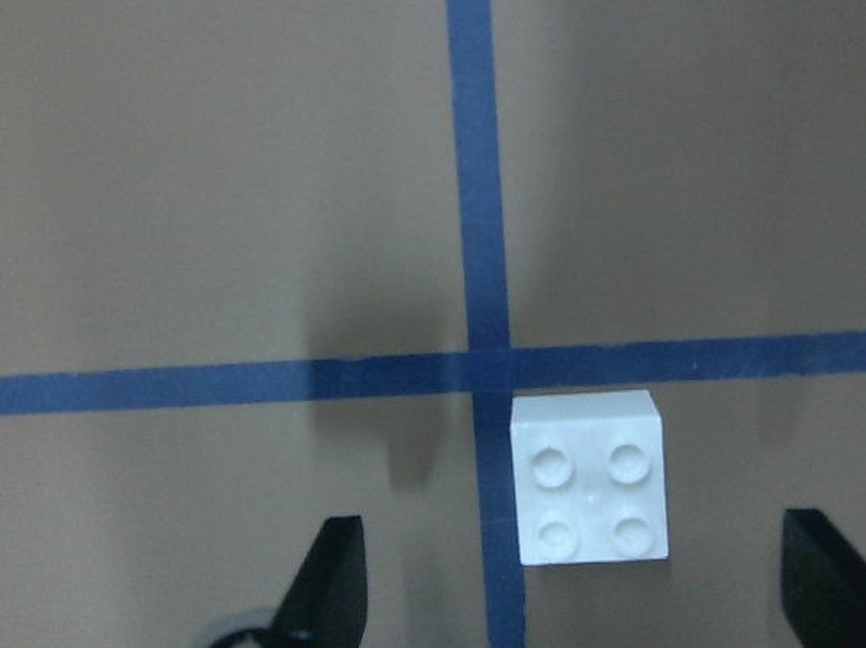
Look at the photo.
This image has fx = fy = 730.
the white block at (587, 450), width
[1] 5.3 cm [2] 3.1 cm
2
